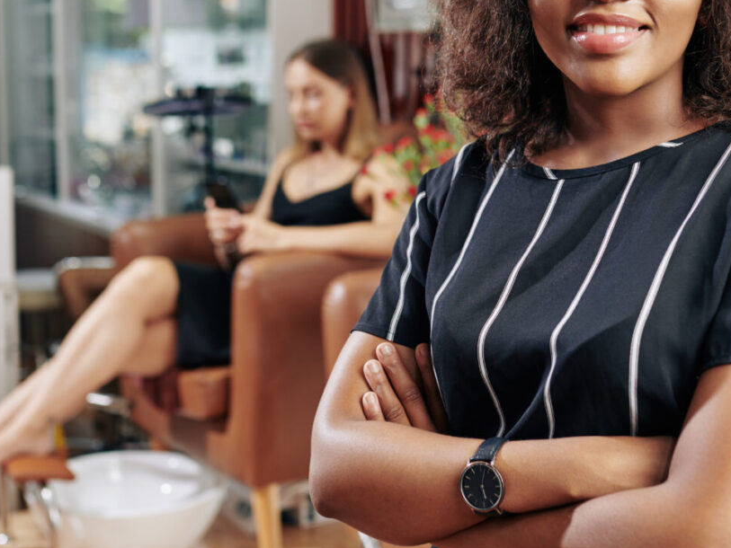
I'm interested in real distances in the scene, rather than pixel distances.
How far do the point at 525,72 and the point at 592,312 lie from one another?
276 millimetres

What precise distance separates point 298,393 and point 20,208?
12.1 feet

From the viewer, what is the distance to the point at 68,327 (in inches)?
169

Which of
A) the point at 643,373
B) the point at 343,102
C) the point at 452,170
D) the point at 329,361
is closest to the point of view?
the point at 643,373

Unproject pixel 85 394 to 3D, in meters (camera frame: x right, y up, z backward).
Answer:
(-0.74, -0.32, -3.18)

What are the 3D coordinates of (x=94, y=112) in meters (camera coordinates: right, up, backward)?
(-1.20, 0.71, -5.24)

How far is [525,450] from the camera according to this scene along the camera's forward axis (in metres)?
0.93

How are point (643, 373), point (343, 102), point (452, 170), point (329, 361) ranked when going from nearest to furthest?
point (643, 373) < point (452, 170) < point (329, 361) < point (343, 102)

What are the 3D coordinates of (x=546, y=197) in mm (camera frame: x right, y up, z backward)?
(156, 66, -1022)

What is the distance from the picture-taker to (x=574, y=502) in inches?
36.5

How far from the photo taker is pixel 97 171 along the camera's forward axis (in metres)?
5.26

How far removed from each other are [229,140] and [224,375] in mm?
1454

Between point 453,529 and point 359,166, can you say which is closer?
point 453,529

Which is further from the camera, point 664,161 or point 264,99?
point 264,99

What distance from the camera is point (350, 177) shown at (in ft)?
10.8

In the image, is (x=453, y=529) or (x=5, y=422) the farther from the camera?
(x=5, y=422)

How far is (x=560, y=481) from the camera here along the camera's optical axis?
3.00 feet

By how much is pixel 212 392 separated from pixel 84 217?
244cm

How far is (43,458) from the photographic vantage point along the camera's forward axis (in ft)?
9.31

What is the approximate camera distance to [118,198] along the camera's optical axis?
199 inches

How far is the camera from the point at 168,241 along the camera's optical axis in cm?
362

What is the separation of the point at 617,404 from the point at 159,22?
12.6ft

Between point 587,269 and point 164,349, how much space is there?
240 cm
